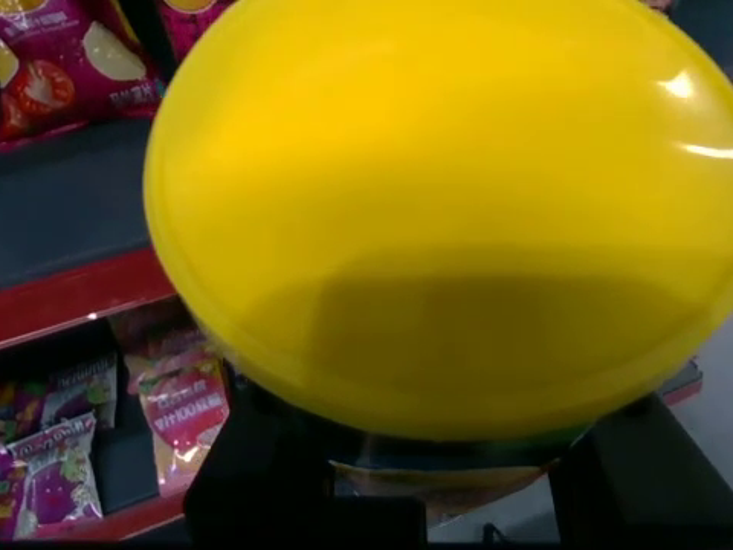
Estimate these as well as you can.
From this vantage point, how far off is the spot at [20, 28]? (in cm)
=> 41.8 cm.
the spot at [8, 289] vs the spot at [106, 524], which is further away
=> The spot at [106, 524].
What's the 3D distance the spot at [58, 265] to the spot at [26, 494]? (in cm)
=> 48.1 cm.
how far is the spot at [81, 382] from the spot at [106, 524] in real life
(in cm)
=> 22.2 cm.
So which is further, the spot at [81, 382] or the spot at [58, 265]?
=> The spot at [81, 382].
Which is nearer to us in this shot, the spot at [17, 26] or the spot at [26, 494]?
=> The spot at [17, 26].
